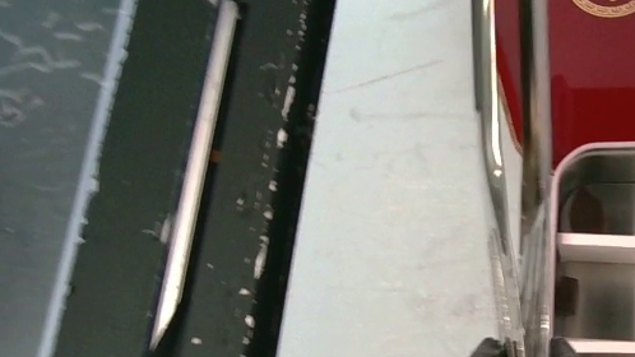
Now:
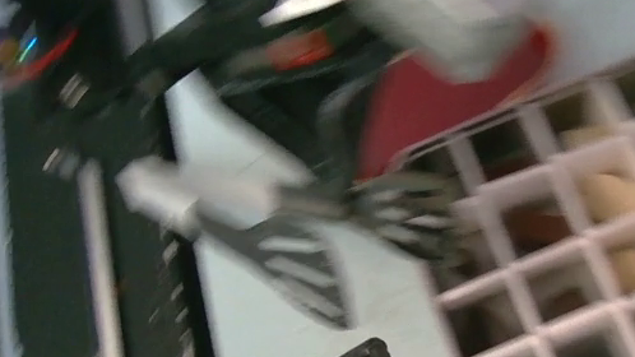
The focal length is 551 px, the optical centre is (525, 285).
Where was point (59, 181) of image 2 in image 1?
[195, 10]
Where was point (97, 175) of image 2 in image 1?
[235, 18]
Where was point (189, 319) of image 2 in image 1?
[273, 221]
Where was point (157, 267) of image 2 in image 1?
[261, 148]
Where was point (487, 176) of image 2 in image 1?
out of view
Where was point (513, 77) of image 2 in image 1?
out of view
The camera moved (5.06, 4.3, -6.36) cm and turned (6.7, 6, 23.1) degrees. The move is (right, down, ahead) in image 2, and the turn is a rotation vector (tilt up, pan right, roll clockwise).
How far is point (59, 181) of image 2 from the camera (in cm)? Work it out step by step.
Match in image 1: (195, 10)
Lens distortion: too large to triangulate
Depth ≈ 40.3 cm
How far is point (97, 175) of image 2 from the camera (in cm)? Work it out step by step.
Match in image 1: (235, 18)
Lens distortion: too large to triangulate
Depth ≈ 40.3 cm
